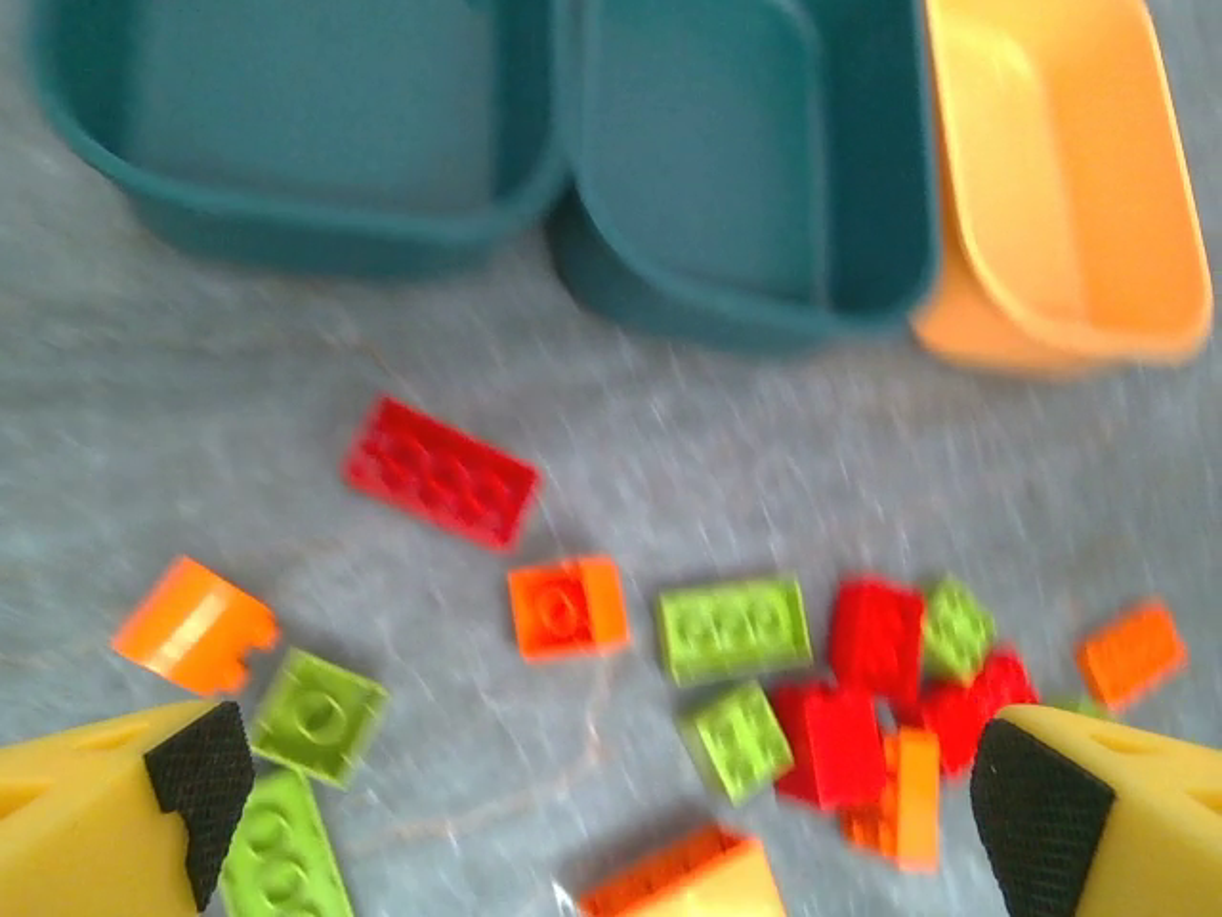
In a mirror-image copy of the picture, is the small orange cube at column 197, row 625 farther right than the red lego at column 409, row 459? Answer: yes
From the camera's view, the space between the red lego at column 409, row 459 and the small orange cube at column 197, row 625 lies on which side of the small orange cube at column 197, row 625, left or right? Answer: right
